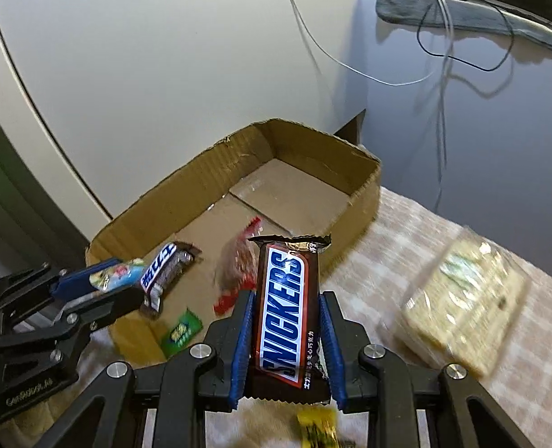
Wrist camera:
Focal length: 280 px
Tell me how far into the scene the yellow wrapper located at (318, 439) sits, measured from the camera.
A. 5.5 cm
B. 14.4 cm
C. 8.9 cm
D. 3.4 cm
B

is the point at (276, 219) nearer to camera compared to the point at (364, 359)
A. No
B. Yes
A

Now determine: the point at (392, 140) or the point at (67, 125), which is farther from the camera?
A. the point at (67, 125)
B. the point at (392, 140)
B

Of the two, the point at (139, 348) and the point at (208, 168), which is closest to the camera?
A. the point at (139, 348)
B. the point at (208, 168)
A

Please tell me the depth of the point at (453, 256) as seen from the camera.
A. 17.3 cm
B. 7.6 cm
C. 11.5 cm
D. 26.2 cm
A

